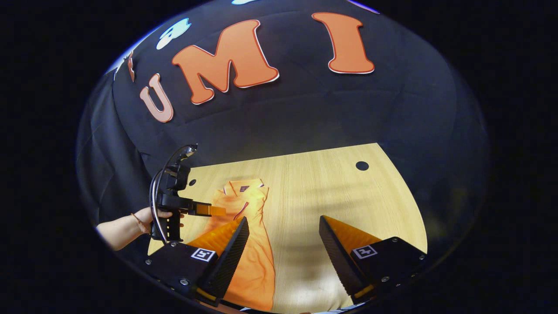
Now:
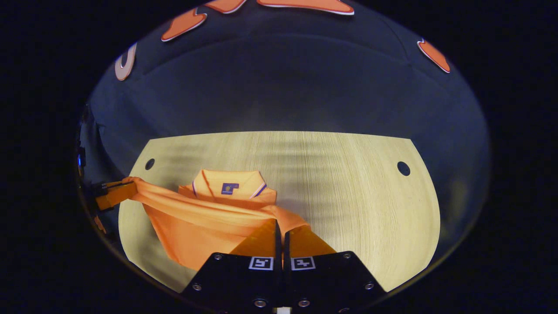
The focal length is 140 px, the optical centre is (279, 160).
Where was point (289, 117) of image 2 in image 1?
[275, 147]
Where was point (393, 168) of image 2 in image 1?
[351, 167]
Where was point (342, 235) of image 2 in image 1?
[305, 208]
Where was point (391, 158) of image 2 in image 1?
[350, 160]
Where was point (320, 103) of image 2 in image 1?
[288, 136]
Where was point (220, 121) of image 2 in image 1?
[238, 154]
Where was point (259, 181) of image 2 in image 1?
[259, 183]
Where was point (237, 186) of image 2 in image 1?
[248, 186]
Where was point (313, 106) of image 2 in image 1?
[285, 139]
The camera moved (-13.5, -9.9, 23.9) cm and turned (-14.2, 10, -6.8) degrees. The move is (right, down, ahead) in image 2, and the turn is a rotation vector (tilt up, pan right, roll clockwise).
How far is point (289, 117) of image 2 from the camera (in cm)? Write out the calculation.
In image 1: (275, 147)
Lens distortion: too large to triangulate
Depth by eye ~ 35.6 cm
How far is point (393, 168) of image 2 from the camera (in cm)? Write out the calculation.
In image 1: (351, 167)
Lens distortion: too large to triangulate
Depth by eye ~ 30.8 cm
